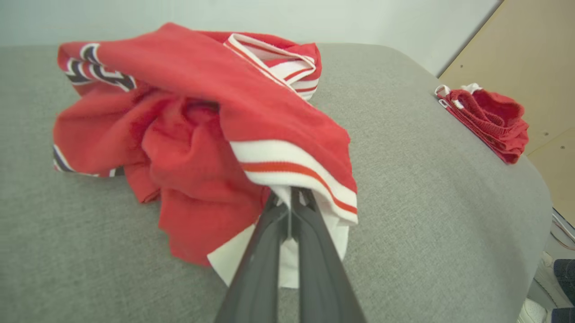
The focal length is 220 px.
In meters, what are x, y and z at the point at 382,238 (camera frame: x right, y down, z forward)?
(0.072, 0.063, 0.163)

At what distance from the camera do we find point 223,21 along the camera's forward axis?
16.61 inches

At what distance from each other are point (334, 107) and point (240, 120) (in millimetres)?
181

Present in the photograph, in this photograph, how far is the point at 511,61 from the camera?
87.2 cm

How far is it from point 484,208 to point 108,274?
33.3 centimetres

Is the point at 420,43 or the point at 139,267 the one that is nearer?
the point at 139,267

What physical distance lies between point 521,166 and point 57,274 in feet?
1.786

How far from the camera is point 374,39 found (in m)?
0.686

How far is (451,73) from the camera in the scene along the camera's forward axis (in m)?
1.063

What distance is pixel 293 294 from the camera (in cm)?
12.3

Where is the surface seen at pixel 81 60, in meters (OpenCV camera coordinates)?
(-0.097, -0.045, 0.099)

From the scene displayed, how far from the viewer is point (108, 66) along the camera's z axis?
0.090m

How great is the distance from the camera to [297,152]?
0.086 meters

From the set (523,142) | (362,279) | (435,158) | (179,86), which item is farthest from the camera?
(523,142)

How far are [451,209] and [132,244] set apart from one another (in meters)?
0.262

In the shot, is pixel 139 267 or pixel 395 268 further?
pixel 395 268

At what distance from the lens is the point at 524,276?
0.674 feet

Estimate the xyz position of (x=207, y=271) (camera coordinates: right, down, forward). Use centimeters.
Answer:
(-4.2, 6.2, 11.6)

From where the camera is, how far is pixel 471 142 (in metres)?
0.308

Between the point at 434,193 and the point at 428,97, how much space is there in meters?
0.211

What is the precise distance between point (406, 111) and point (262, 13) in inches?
13.86

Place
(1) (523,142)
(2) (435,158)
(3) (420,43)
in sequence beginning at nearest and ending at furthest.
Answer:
(2) (435,158) → (1) (523,142) → (3) (420,43)

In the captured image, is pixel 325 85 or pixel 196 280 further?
pixel 325 85
